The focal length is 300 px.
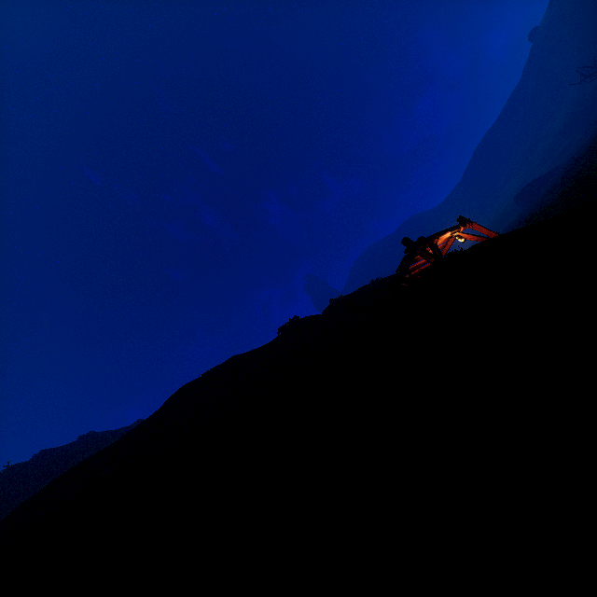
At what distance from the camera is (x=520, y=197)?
161 ft

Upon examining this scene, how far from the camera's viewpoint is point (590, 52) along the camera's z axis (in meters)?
52.6

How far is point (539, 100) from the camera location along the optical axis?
74.8 m

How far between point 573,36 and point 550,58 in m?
10.9

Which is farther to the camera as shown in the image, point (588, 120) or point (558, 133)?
point (558, 133)

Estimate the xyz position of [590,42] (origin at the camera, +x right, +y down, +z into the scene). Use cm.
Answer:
(5054, -4439, 5175)

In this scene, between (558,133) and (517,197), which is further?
(558,133)

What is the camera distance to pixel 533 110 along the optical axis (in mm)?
78250

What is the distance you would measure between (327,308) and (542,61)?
95838mm

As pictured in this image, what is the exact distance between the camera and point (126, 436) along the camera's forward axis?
33.9ft

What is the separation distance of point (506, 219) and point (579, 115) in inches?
802

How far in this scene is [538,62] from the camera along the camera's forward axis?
71.3m

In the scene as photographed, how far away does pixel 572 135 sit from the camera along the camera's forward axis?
2050 inches

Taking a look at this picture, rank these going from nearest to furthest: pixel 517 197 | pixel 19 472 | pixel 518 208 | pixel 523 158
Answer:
pixel 19 472, pixel 517 197, pixel 518 208, pixel 523 158

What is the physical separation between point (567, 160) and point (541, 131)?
4050 cm

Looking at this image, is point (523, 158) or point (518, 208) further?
point (523, 158)

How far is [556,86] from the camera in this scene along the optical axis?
66.6m

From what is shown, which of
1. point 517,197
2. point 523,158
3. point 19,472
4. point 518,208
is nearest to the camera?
point 19,472

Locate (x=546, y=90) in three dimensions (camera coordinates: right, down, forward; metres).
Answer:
(58.44, -49.20, 70.44)

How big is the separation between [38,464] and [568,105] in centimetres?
9824

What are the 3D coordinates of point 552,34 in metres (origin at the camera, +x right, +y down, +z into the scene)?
(54.29, -56.28, 63.75)

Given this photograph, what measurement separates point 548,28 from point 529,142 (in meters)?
22.1

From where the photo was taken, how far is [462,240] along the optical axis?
1139 cm
